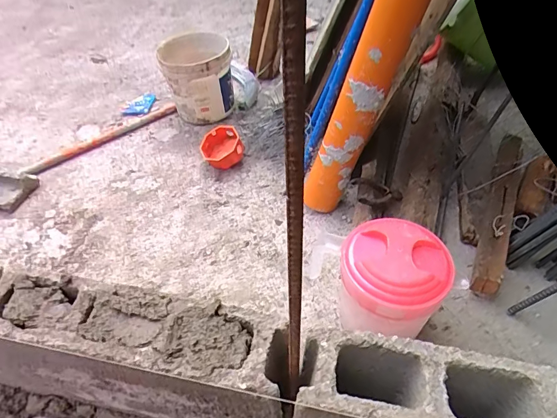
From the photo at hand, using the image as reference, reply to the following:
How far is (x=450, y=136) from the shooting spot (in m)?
1.001

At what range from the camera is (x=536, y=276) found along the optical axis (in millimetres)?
798

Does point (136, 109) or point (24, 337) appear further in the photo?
point (136, 109)

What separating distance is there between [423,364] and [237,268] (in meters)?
0.458

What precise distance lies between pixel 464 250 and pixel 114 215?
77.8 centimetres

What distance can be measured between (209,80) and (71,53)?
30.17 inches

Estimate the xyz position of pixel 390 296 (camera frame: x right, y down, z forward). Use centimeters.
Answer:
(15.8, 12.3, 57.4)

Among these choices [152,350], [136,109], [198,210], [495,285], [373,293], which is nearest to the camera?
[152,350]

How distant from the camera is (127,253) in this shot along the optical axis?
87.4cm

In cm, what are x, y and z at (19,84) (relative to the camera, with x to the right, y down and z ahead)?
(-91.1, -43.6, 143.3)

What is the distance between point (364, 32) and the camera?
66.5 centimetres

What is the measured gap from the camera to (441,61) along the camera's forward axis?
123.5 centimetres

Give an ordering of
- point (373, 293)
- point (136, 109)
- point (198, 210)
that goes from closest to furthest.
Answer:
1. point (373, 293)
2. point (198, 210)
3. point (136, 109)

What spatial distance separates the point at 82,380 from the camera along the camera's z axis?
0.523 meters

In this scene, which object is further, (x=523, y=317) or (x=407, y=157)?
(x=407, y=157)

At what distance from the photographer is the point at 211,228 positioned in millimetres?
908

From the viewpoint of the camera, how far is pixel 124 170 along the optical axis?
3.503ft

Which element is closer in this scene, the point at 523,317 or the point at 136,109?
the point at 523,317

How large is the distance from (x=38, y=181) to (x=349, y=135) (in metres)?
0.786

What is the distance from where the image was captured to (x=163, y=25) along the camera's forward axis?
1.472m

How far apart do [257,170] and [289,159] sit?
2.625 ft

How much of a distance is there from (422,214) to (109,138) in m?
0.877

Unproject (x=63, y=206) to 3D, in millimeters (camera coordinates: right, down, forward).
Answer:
(-519, -7, 987)
